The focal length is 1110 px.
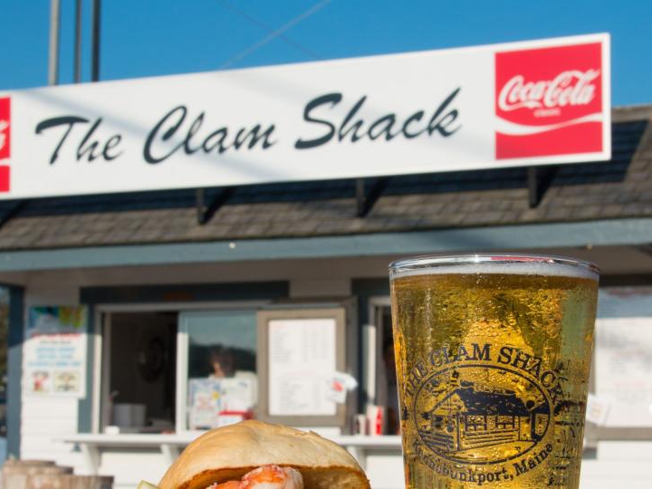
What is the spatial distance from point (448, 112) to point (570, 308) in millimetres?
6321

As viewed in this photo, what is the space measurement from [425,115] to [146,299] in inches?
142

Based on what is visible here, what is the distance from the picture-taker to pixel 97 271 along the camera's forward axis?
33.1ft

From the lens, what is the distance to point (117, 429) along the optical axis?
31.7ft

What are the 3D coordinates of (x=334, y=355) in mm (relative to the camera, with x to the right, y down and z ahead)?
(70, 903, 9023)

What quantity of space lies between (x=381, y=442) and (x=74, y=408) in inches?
137

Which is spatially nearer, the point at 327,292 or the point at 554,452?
the point at 554,452

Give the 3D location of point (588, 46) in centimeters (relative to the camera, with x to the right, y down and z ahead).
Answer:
(175, -132, 738)

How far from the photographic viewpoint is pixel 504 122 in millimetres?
7499

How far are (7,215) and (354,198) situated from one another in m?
3.22

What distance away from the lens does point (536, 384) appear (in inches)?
54.7

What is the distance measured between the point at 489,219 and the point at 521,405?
6.20 metres

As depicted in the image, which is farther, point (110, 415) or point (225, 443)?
point (110, 415)

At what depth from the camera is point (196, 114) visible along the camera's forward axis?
8.37 meters

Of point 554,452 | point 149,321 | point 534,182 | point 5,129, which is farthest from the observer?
point 149,321

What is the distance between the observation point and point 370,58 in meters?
7.84

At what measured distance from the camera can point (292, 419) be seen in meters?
9.19

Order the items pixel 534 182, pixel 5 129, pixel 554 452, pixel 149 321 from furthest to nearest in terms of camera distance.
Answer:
pixel 149 321
pixel 5 129
pixel 534 182
pixel 554 452

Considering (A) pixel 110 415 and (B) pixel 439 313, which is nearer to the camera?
(B) pixel 439 313

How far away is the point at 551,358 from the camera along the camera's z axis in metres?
1.40

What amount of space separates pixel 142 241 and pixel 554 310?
7.31 metres

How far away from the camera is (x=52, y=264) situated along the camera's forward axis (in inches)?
350

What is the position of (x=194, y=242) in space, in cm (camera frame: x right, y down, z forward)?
(-100, -2, 838)
